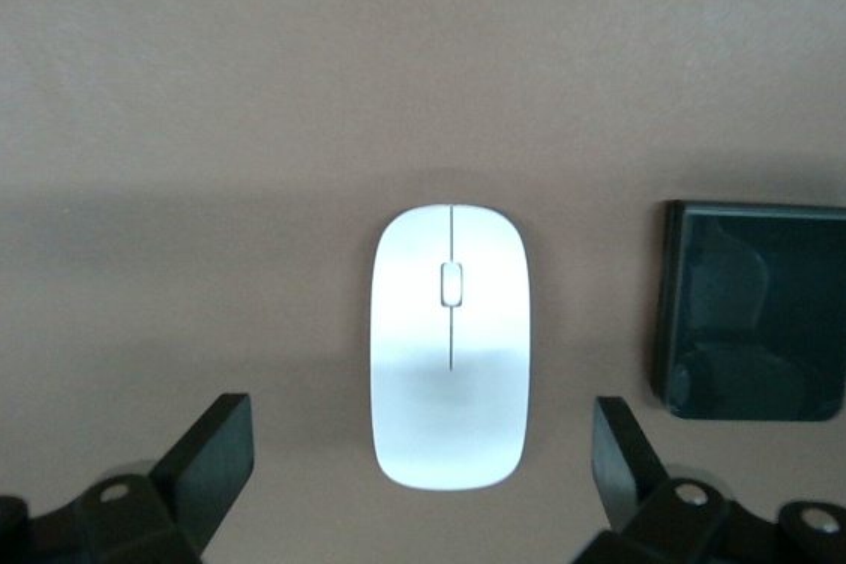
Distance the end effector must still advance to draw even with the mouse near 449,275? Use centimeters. 3.9
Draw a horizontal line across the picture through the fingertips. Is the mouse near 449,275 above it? yes
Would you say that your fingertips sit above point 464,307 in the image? no
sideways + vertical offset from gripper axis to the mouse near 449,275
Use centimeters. right by 0.7, then up by 3.7
